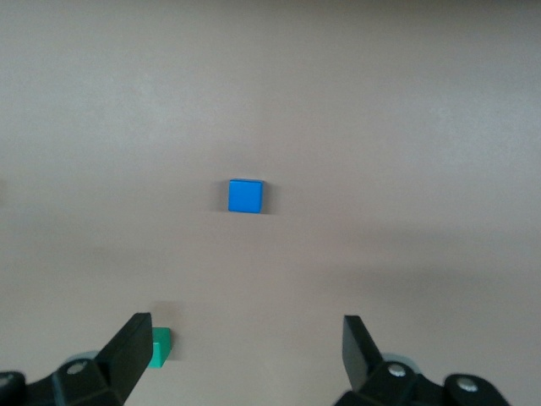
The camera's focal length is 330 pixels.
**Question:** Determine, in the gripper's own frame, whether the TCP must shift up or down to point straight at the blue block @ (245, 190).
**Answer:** up

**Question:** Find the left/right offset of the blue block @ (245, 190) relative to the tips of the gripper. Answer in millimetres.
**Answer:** 28 millimetres to the left

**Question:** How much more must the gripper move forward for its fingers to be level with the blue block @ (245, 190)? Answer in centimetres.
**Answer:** approximately 36.0 centimetres

